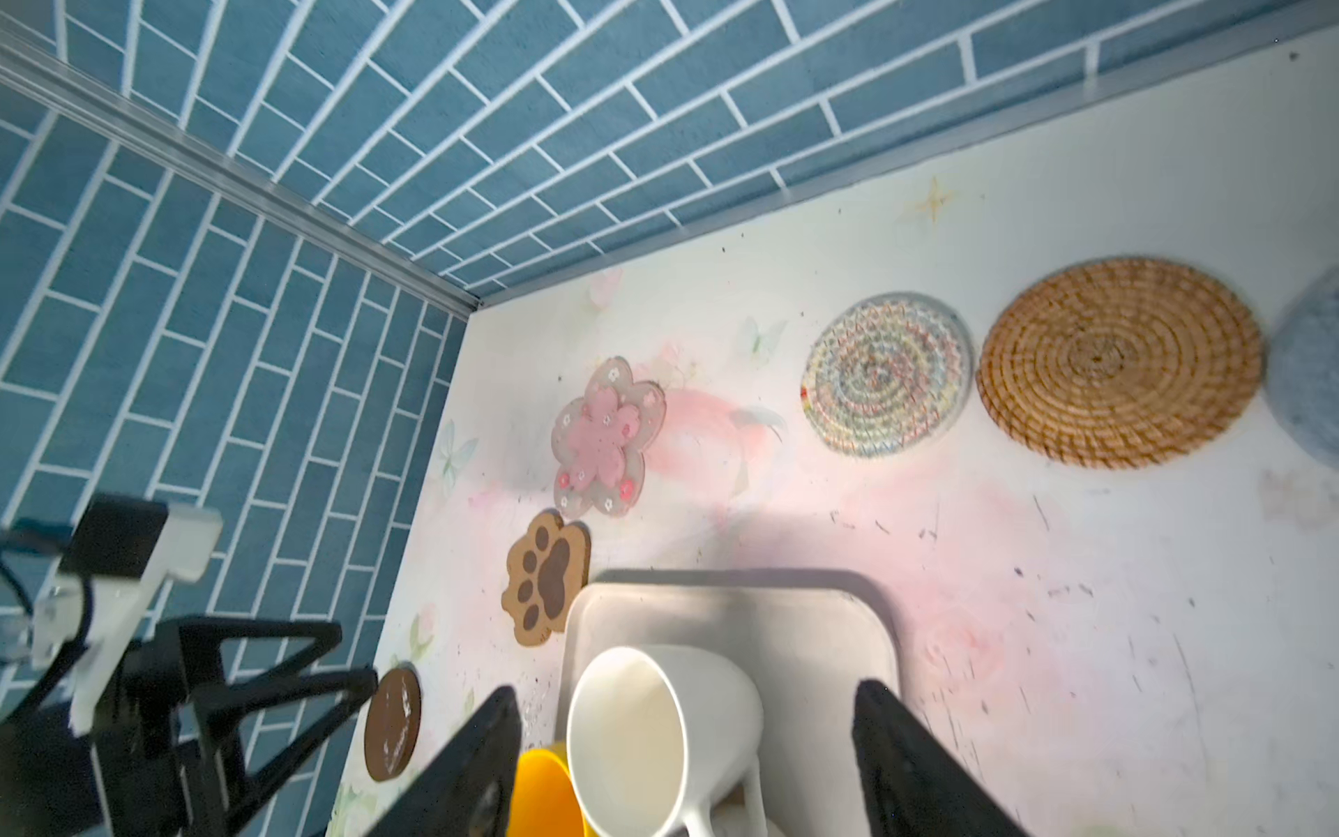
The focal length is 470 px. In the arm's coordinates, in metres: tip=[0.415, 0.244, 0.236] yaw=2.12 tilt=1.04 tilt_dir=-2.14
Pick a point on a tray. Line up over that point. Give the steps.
Tray: pixel (806, 640)
Where the gripper would land: (922, 678)
Gap right in the picture ≈ -0.063 m
Gap up in the picture ≈ 0.020 m
Picture right, in the arm's axes = (cos(yaw), sin(yaw)) = (cos(2.12), sin(2.12)) = (-0.522, 0.853)
Picture up, in the arm's axes = (-sin(yaw), cos(yaw)) = (-0.853, -0.522)
Move = gap right × picture right + gap up × picture up = -0.063 × (-0.522, 0.853) + 0.020 × (-0.853, -0.522) = (0.016, -0.064) m
New position = tip + move = (0.415, 0.244) + (0.016, -0.064) = (0.431, 0.180) m
Length of the move = √(0.016² + (-0.064)²) = 0.066 m
Lined up before the move (within 0.02 m)? 0.066 ≥ 0.02, so no
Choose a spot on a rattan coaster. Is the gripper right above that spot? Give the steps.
Rattan coaster: pixel (1118, 373)
Where the gripper would land: (922, 678)
Gap right in the picture ≈ 0.121 m
Gap up in the picture ≈ 0.131 m
Picture right, in the arm's axes = (cos(yaw), sin(yaw)) = (cos(2.12), sin(2.12)) = (-0.522, 0.853)
Picture up, in the arm's axes = (-sin(yaw), cos(yaw)) = (-0.853, -0.522)
Move = gap right × picture right + gap up × picture up = 0.121 × (-0.522, 0.853) + 0.131 × (-0.853, -0.522) = (-0.175, 0.035) m
New position = tip + move = (0.415, 0.244) + (-0.175, 0.035) = (0.240, 0.279) m
Length of the move = √((-0.175)² + 0.035²) = 0.178 m
Lined up (within 0.02 m)? 0.178 ≥ 0.02, so no
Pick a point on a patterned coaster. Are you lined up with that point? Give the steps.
Patterned coaster: pixel (886, 388)
Where the gripper would land: (922, 678)
Gap right in the picture ≈ 0.012 m (measured in the arm's xy plane; from this camera angle, the point appears left of the landing spot)
Gap up in the picture ≈ 0.160 m
Picture right, in the arm's axes = (cos(yaw), sin(yaw)) = (cos(2.12), sin(2.12)) = (-0.522, 0.853)
Picture up, in the arm's axes = (-sin(yaw), cos(yaw)) = (-0.853, -0.522)
Move = gap right × picture right + gap up × picture up = 0.012 × (-0.522, 0.853) + 0.160 × (-0.853, -0.522) = (-0.143, -0.073) m
New position = tip + move = (0.415, 0.244) + (-0.143, -0.073) = (0.272, 0.171) m
Length of the move = √((-0.143)² + (-0.073)²) = 0.161 m
Lined up (within 0.02 m)? 0.161 ≥ 0.02, so no
